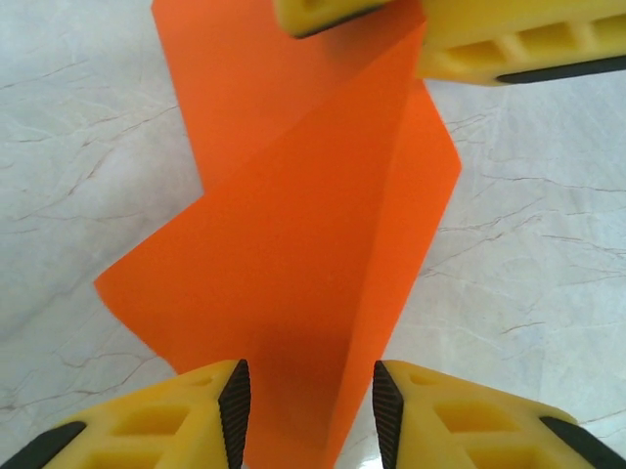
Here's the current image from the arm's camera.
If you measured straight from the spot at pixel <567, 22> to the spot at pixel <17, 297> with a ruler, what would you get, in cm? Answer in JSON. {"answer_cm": 16.1}
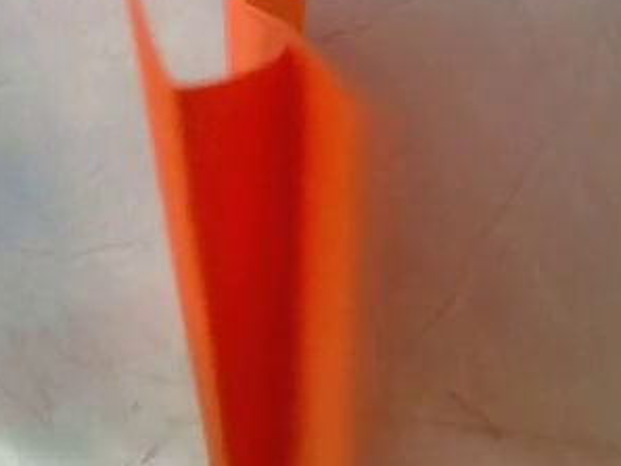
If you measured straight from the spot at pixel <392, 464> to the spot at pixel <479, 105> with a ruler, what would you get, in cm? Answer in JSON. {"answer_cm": 5.4}
